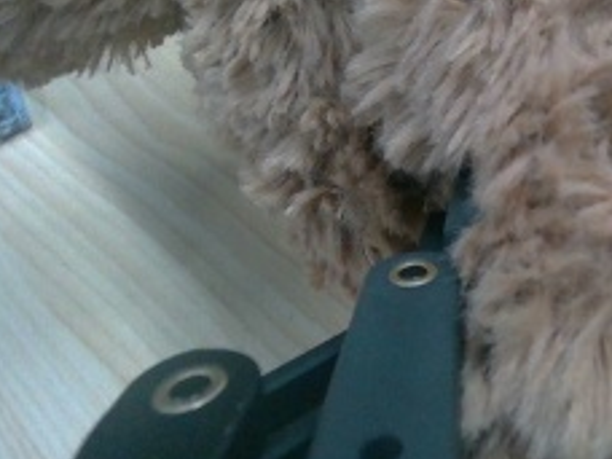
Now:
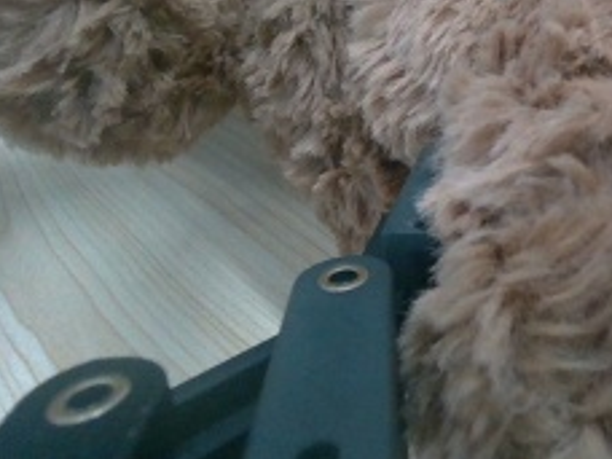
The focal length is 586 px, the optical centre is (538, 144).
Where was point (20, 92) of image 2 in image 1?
out of view
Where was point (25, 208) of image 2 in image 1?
out of view
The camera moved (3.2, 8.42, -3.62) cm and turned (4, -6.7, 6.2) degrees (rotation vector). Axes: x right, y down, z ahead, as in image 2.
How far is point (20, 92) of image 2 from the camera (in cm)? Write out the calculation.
In image 1: out of view, so can't triangulate
Estimated depth ≈ 11.8 cm
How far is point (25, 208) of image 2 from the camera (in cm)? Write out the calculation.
In image 1: out of view, so can't triangulate
Estimated depth ≈ 24.1 cm
